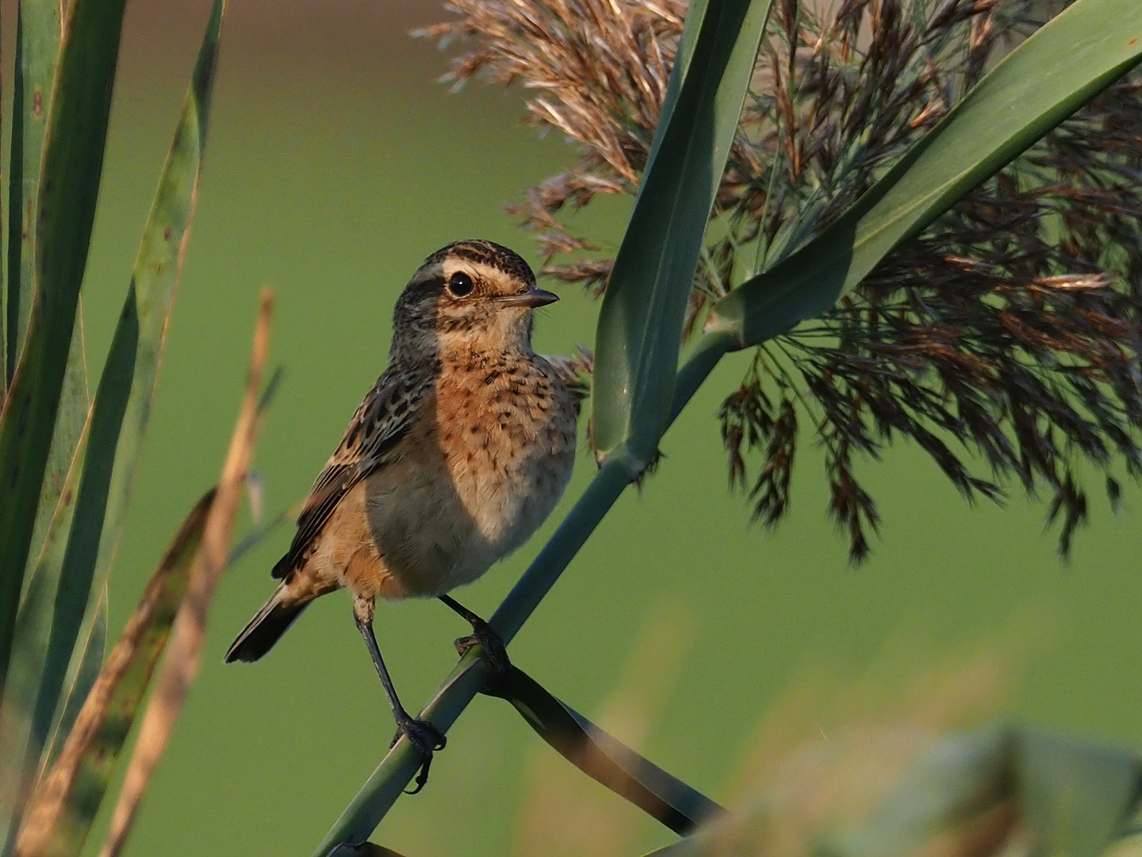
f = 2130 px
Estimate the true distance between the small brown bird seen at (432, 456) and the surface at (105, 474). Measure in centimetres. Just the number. 20.0
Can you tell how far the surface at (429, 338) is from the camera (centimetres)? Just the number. 51.5
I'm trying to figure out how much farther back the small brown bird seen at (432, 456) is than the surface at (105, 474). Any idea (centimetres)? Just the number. 19.9
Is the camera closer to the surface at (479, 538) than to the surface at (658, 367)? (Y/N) N
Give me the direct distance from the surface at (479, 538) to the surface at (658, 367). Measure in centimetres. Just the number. 14.8
